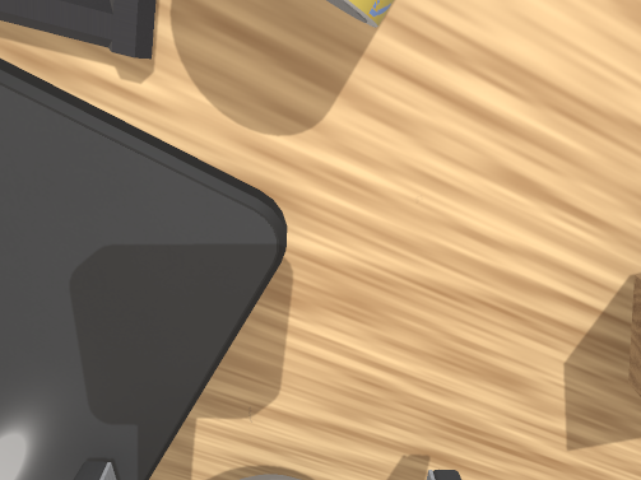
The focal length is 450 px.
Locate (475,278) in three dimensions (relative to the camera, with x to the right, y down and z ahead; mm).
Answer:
(36, 9, 106)

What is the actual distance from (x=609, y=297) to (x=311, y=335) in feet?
0.23

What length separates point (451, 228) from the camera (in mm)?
100

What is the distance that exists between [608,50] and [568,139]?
16 mm

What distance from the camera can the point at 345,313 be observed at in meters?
0.11

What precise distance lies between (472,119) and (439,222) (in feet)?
0.07

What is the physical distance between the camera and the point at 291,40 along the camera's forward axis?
82 millimetres

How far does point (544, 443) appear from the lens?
0.437 ft

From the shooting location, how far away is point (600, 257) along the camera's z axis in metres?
0.10

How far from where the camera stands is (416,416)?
0.416 ft

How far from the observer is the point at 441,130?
9.1cm

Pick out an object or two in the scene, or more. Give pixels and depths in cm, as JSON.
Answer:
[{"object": "hex key", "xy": [40, 0], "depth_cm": 7.1}, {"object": "phone", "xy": [46, 296], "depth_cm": 9.4}]

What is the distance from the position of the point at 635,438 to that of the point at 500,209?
9.0 centimetres

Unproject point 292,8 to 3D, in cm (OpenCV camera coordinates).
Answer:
(-0.5, -4.0, 8.0)

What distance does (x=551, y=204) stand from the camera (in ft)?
0.32
